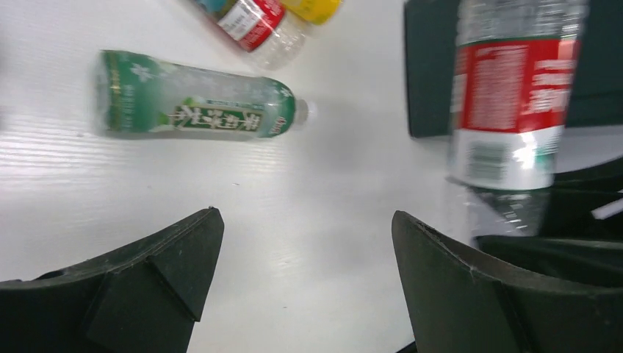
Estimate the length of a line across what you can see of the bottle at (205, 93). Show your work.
Actual size ≈ 5.9 cm
Edge pixels: (202, 135), (208, 70)
Apparent size = √((208 − 202)² + (135 − 70)²) = 65 px
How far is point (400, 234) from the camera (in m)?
0.13
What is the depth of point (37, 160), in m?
0.25
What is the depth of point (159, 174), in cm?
30.8
